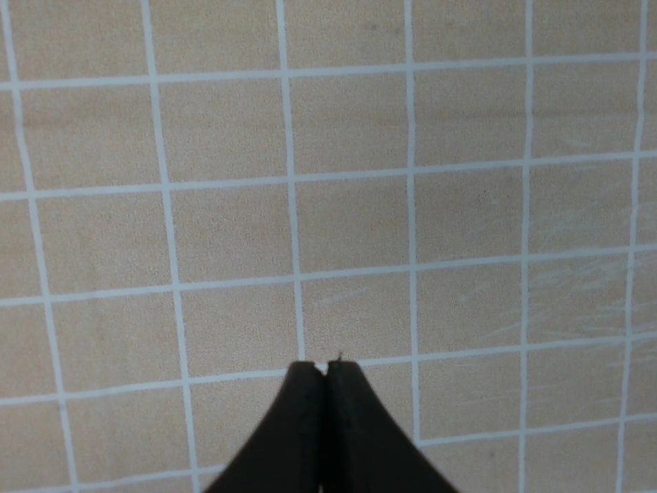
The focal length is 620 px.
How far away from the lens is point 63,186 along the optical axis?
0.221 metres

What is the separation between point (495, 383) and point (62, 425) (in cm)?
17.7

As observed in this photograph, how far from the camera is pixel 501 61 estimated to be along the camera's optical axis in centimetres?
23.9

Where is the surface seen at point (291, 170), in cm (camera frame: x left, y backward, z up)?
(1.4, -23.3, 2.9)

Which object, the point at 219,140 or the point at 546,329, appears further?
the point at 546,329

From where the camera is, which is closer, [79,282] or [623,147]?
[79,282]

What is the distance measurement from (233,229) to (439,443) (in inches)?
5.01

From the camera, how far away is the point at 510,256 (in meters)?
0.255

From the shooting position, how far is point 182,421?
0.245 m

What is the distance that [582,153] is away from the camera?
0.825ft

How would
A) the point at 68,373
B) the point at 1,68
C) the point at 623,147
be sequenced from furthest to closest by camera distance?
1. the point at 623,147
2. the point at 68,373
3. the point at 1,68

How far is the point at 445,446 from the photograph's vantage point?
266 millimetres

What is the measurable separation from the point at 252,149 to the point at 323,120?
0.094 feet

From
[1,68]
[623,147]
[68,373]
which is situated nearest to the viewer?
[1,68]

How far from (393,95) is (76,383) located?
163 millimetres

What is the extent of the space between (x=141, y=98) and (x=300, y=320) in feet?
0.335

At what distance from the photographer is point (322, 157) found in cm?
23.4

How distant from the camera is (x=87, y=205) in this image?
22.3 cm

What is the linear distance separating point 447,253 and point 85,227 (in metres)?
0.140

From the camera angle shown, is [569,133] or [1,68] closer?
[1,68]

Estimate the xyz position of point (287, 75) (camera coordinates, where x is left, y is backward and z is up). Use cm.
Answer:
(1.5, -22.6, 6.2)

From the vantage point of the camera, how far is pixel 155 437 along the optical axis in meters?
0.244

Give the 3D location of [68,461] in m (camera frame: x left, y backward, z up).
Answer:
(0.102, -0.240, -0.084)
